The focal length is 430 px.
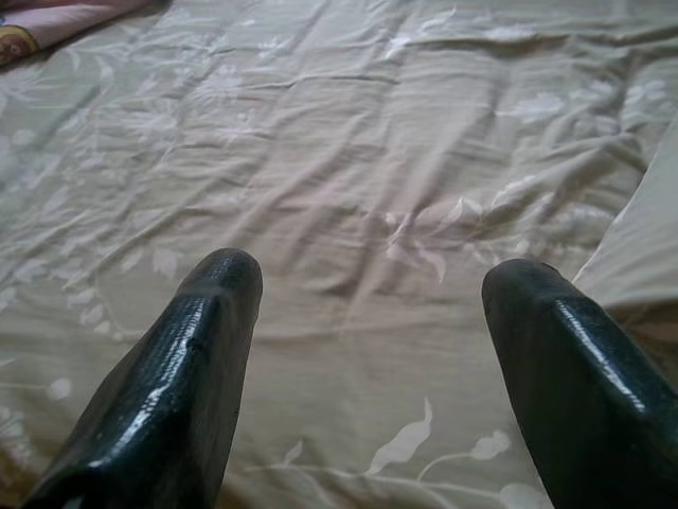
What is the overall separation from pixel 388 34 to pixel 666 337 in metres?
0.537

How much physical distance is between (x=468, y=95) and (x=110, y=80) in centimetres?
52.9

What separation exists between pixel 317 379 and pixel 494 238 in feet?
0.699

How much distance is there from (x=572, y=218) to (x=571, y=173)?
0.182 feet

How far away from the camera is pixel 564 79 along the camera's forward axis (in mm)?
519

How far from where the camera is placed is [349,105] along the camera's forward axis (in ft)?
1.776

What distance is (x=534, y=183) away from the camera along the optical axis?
42.6 cm

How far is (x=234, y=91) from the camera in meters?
0.583

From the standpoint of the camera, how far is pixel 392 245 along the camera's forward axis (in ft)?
1.362

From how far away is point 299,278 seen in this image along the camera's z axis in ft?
1.342

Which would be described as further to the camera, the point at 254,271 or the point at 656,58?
the point at 656,58

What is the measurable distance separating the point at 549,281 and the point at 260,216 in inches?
15.60

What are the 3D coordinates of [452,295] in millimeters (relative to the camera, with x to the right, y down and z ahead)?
(101, 38, 382)

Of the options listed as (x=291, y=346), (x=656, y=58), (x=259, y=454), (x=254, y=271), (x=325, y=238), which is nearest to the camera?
(x=254, y=271)

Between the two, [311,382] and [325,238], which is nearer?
[311,382]

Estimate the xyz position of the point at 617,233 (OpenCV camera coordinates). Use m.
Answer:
(0.226, -0.016, 0.342)

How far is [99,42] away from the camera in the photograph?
696mm

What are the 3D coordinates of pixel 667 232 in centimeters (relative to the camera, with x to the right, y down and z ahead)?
(23.3, -1.5, 29.6)

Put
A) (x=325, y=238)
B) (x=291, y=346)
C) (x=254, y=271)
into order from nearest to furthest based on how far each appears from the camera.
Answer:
(x=254, y=271) < (x=291, y=346) < (x=325, y=238)

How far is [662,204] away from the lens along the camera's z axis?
0.325m

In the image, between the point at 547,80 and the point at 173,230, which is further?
the point at 547,80

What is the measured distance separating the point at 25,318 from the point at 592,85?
2.258 feet

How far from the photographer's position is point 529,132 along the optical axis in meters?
0.481
